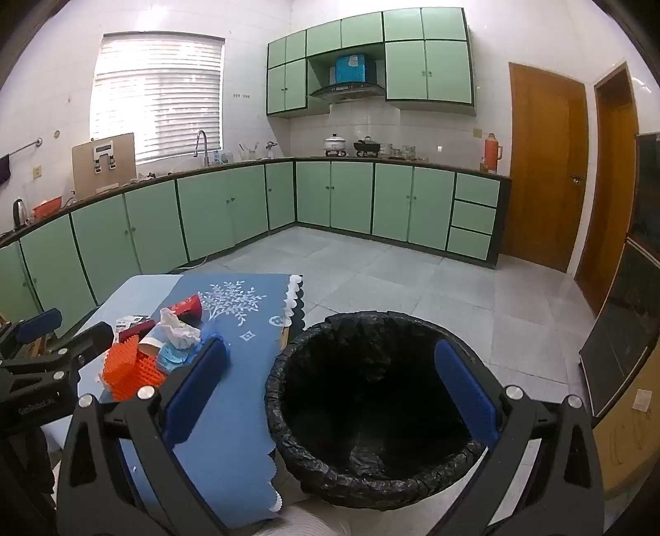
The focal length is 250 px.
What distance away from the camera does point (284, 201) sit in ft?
8.338

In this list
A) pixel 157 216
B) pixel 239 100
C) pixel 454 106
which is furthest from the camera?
pixel 239 100

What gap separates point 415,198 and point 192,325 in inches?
76.34

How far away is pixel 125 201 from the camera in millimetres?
1221

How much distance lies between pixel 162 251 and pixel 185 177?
22.67 inches

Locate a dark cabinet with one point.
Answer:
(632, 313)

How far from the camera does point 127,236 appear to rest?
129.9 cm

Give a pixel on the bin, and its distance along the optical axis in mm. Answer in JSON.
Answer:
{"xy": [370, 412], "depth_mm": 482}

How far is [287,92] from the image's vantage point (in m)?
2.290

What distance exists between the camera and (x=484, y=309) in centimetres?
131.9

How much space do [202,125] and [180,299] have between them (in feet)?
7.443

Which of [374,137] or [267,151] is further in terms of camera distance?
[267,151]

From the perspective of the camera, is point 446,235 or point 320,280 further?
point 446,235

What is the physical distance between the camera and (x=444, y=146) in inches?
82.02

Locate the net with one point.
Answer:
(127,371)

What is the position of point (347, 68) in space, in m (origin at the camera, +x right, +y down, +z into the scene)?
(0.163, -2.057, 1.971)

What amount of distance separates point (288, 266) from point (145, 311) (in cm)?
138.6

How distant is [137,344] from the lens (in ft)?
1.022

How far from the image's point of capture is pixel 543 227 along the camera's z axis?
1780 mm

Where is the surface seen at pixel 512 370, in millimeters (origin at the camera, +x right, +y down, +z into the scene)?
(838, 466, 880)
